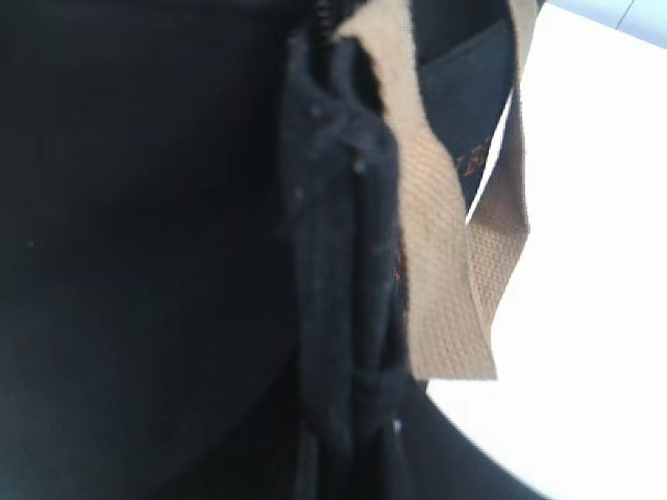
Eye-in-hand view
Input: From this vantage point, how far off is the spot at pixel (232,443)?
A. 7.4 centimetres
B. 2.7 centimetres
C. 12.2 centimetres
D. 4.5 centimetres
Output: A.
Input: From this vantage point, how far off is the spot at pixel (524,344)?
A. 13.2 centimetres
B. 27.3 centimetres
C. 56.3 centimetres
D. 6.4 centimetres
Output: B.
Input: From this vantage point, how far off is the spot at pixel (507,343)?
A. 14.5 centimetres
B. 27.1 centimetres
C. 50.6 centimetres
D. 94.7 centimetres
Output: B.
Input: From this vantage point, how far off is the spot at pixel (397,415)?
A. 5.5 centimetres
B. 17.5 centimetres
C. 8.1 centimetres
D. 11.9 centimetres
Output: C.
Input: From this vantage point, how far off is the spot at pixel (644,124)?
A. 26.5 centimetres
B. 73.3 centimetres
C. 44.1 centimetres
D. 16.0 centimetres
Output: C.
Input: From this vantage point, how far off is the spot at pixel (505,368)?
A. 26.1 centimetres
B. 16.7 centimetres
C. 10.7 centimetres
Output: A.
